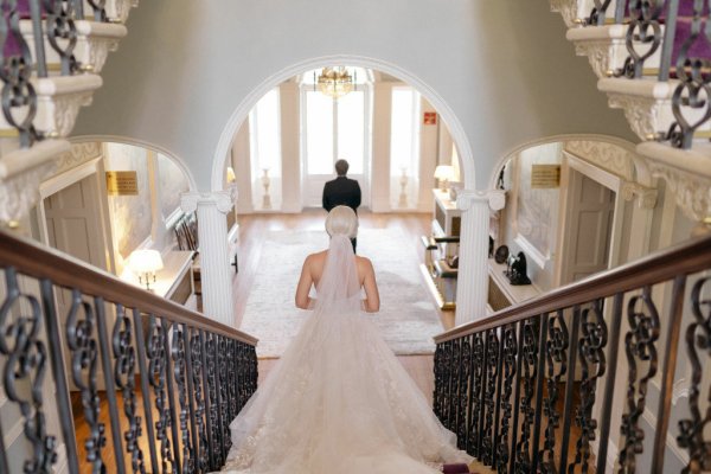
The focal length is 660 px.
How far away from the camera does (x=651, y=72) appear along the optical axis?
10.3ft

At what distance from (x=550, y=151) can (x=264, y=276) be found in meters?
5.78

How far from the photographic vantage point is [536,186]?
7.99m

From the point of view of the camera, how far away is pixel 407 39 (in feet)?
20.8

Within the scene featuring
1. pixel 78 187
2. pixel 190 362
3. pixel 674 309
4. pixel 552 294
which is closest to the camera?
pixel 674 309

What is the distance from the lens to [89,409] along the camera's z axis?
6.41 ft

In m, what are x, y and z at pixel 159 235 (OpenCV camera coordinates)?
(-2.95, -0.03, 9.88)

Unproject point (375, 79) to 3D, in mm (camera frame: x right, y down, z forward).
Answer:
(475, -3815, 15969)

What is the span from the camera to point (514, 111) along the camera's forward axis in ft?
21.3

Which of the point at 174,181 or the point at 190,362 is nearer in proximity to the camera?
the point at 190,362

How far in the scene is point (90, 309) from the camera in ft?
6.48

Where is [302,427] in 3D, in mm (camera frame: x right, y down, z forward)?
(-376, 1358, 4691)

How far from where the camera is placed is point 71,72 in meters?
3.05

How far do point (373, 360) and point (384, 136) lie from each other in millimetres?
11706

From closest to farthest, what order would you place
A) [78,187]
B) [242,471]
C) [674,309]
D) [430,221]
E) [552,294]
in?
1. [674,309]
2. [552,294]
3. [242,471]
4. [78,187]
5. [430,221]

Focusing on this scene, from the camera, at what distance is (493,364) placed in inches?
154

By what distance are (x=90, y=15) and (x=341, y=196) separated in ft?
21.1

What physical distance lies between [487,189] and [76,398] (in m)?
5.14

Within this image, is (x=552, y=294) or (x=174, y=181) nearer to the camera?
(x=552, y=294)

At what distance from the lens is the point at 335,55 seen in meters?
6.34

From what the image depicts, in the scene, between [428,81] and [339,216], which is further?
[428,81]

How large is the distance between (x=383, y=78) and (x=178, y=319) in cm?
1381

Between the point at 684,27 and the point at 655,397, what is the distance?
3.21 meters
